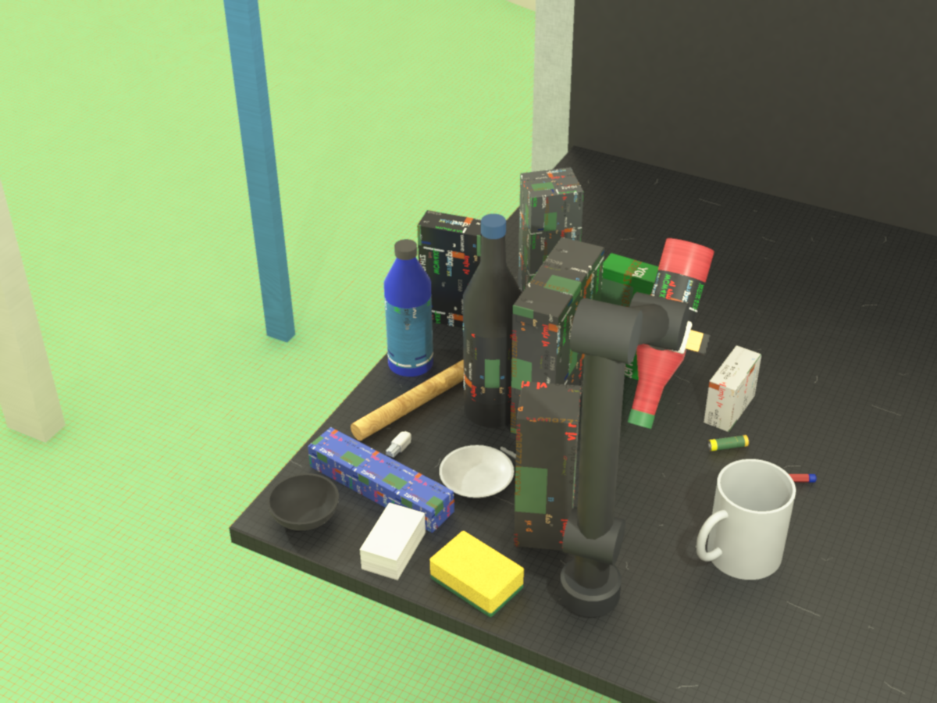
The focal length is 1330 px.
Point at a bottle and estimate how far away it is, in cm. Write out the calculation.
Pixel: (489, 330)
Opposite edges: (463, 317), (512, 322)
Apparent size = √((512 − 463)² + (322 − 317)²) = 49 px
Real size ≈ 6.2 cm
Distance from the camera = focal length × real size ÷ apparent size = 1330 × 6.2 ÷ 49 = 168.3 cm
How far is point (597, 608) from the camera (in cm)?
149.6
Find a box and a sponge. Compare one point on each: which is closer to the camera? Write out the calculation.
Box: pixel (732, 388), depth ≈ 170.6 cm
Sponge: pixel (476, 573), depth ≈ 151.7 cm
Depths: 151.7 < 170.6
Answer: sponge
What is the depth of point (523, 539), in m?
1.585
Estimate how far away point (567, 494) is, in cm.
152.8
